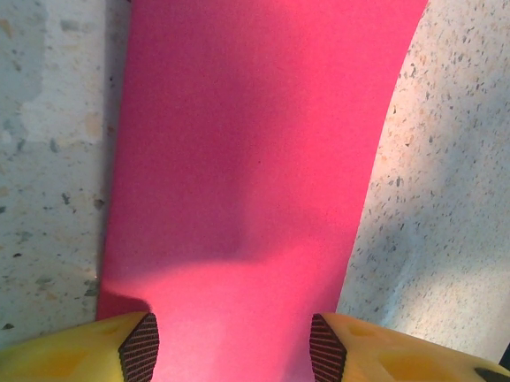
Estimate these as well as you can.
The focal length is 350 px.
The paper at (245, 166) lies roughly 4 centimeters from the fingertips.
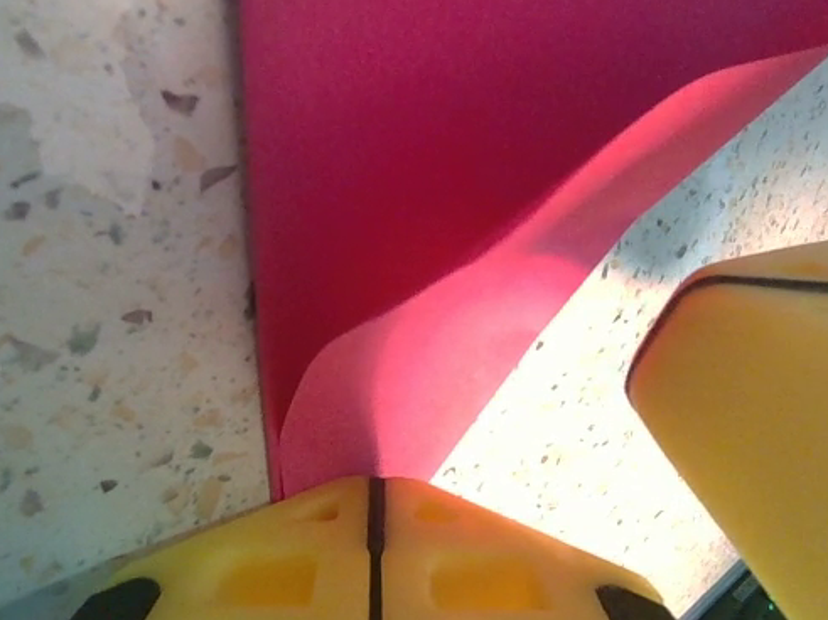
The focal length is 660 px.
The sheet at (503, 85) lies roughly 6 centimeters from the fingertips.
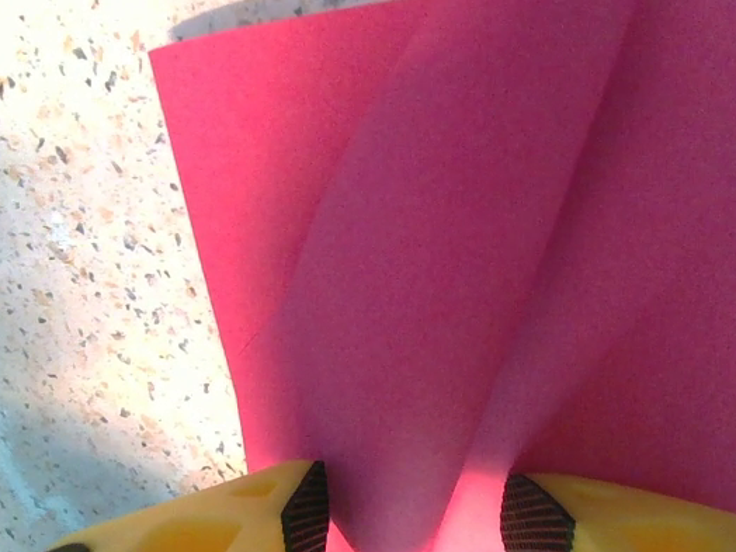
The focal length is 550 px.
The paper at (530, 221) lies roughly 5 centimeters from the fingertips.
